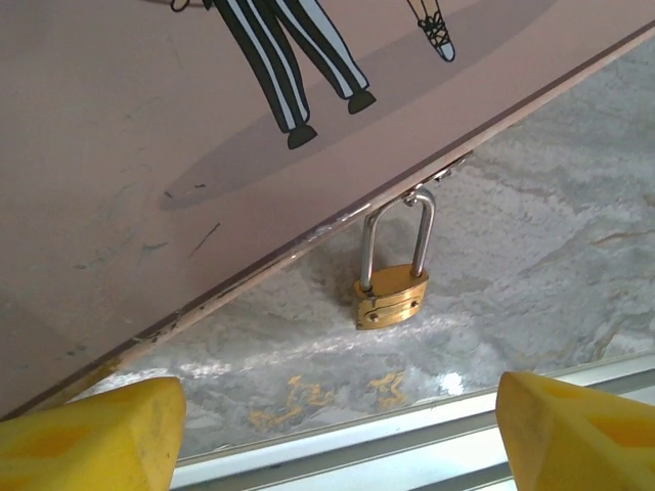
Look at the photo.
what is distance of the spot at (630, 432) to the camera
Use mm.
around 70mm
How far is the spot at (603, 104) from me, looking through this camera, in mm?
around 201mm
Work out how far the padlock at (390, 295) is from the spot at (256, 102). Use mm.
around 107mm
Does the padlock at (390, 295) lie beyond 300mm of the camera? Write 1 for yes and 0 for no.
0
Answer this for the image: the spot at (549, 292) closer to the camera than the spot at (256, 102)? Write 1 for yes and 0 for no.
0
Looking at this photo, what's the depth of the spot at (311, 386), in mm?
around 172mm
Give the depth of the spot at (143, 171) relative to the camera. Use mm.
around 74mm
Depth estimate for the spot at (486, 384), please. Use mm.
around 193mm
